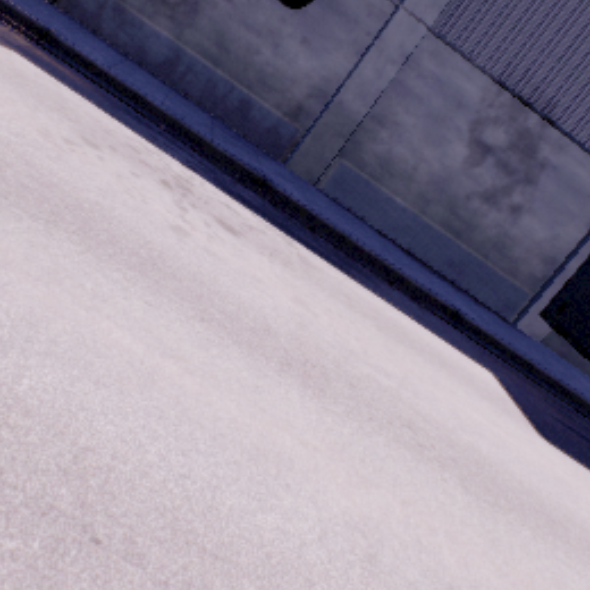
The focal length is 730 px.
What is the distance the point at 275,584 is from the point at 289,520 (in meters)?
0.64

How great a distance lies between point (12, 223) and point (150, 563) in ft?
10.2

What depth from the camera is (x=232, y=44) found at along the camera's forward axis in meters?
17.7

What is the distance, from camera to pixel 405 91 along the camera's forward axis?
18.6 m

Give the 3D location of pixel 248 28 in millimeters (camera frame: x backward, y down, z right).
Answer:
(-17606, -6737, -1206)

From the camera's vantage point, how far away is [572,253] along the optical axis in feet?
67.5

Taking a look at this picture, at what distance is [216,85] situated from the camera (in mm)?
18007

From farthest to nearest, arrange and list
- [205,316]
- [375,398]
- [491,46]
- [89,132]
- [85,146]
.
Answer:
[491,46] > [89,132] > [85,146] > [375,398] > [205,316]

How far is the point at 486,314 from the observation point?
1903 cm

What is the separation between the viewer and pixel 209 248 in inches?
335

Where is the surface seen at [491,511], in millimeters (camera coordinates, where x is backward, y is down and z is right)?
(-7167, 1976, 1794)

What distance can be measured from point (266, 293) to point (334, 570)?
4.37m

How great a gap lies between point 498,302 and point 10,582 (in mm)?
19440

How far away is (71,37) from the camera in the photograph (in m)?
14.0

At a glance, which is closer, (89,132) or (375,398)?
(375,398)

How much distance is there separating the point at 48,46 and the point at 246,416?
32.9 feet

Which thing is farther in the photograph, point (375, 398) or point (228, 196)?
point (228, 196)

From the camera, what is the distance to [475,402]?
10.7 meters

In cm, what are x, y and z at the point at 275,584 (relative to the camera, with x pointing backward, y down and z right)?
(-394, 148, -12)

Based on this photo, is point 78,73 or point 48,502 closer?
point 48,502

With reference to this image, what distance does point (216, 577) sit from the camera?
3.66 meters

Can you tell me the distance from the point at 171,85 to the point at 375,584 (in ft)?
50.8

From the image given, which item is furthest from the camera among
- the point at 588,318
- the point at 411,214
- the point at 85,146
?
the point at 411,214
